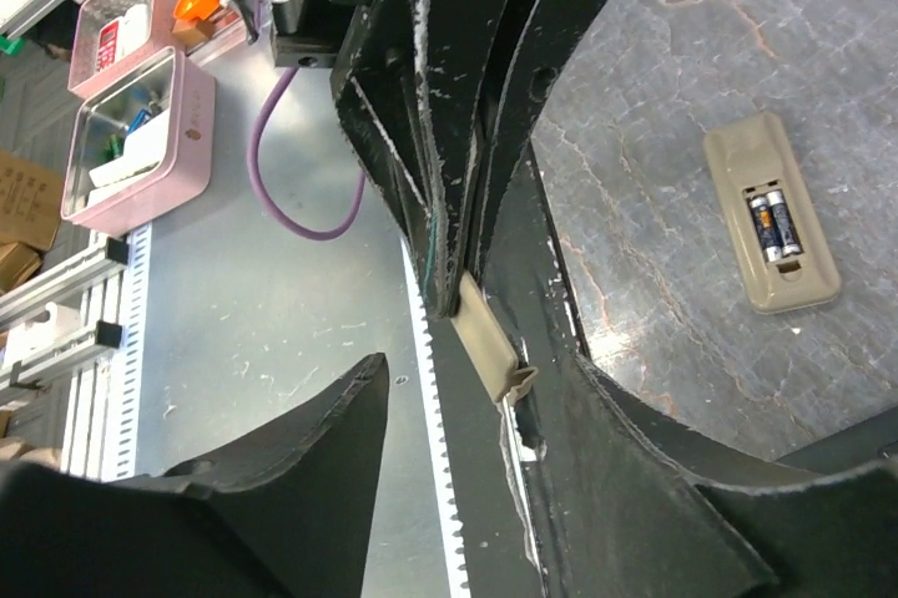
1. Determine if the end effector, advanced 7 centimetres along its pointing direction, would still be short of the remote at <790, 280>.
Yes.
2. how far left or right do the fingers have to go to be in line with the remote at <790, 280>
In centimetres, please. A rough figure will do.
18 to the right
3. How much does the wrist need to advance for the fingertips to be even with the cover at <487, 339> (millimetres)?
13
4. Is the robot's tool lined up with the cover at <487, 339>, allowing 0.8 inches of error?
Yes.
